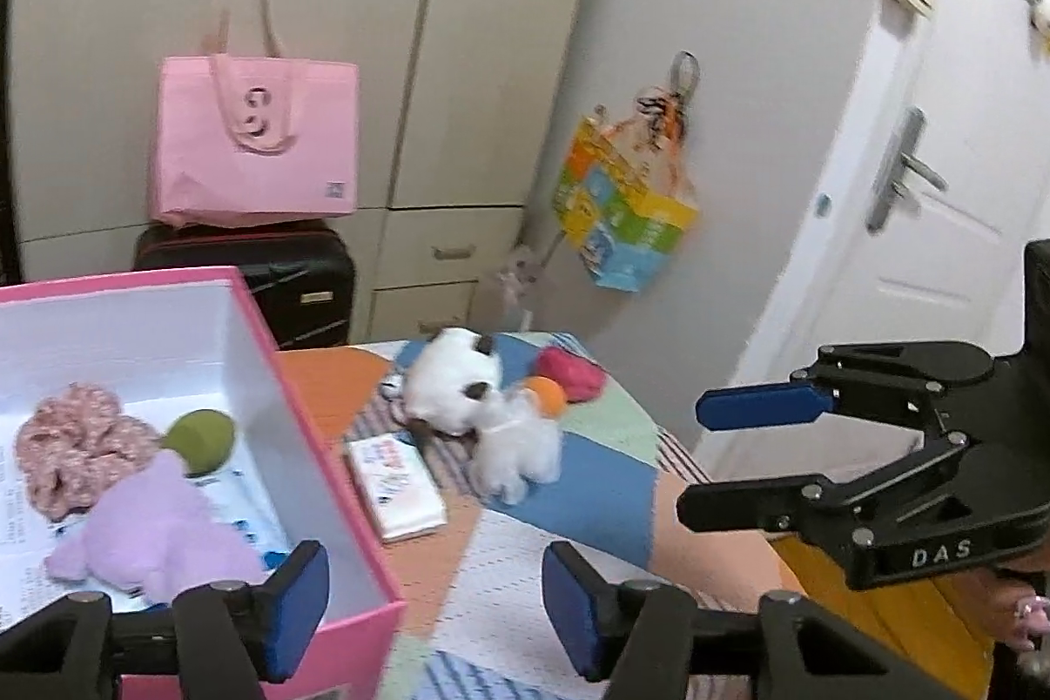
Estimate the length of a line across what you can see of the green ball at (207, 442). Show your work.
Real size ≈ 4.2 cm
Edges: (183, 415), (226, 464)
Size in pixels = √((226 - 183)² + (464 - 415)²) = 65 px
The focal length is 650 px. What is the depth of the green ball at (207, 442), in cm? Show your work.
Distance = focal length · real size / size in pixels = 650 · 4.2 / 65 = 42.0 cm
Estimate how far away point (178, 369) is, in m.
0.448
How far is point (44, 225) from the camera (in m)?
0.916
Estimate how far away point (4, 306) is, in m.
0.354
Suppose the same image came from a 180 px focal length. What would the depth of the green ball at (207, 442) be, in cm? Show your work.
Distance = focal length · real size / size in pixels = 180 · 4.2 / 65 = 11.6 cm
